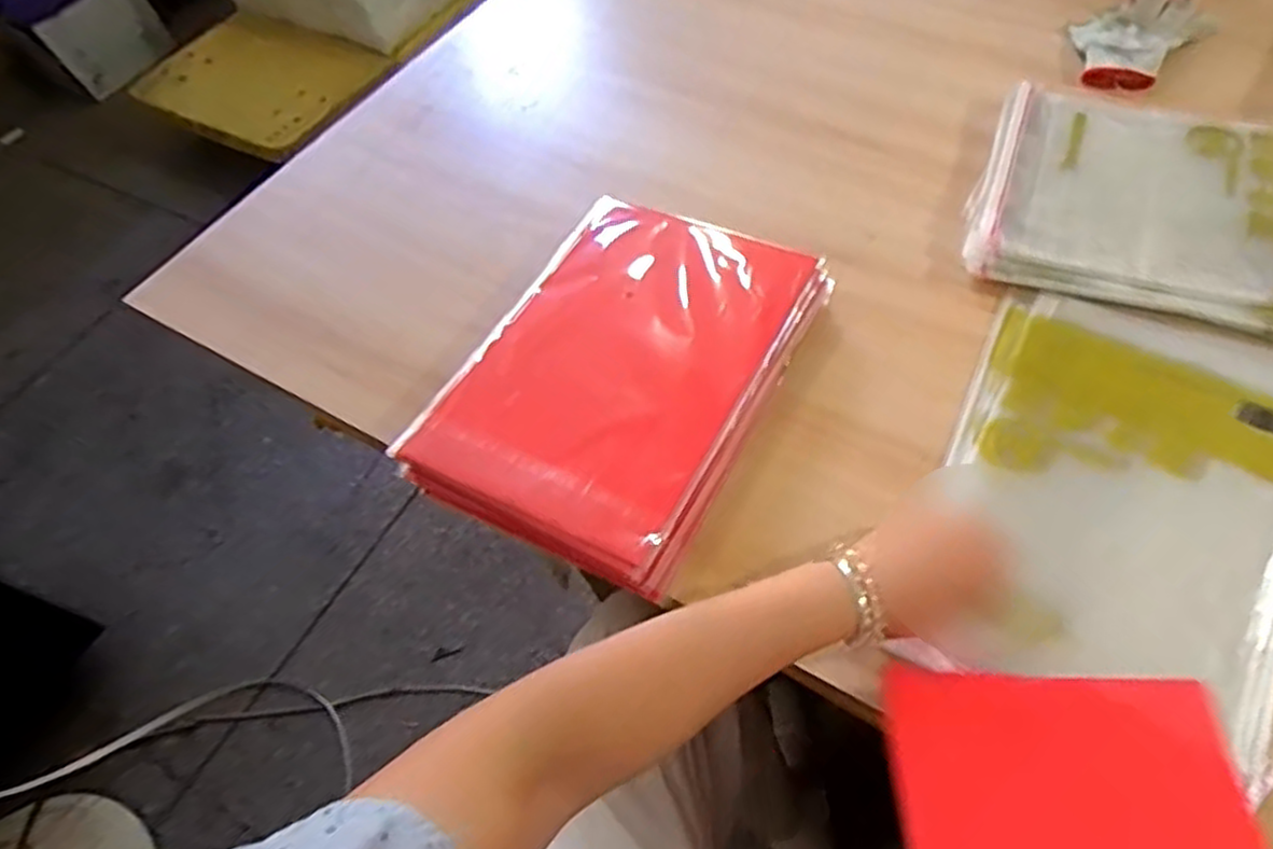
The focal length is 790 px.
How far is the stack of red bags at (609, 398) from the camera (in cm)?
62.4
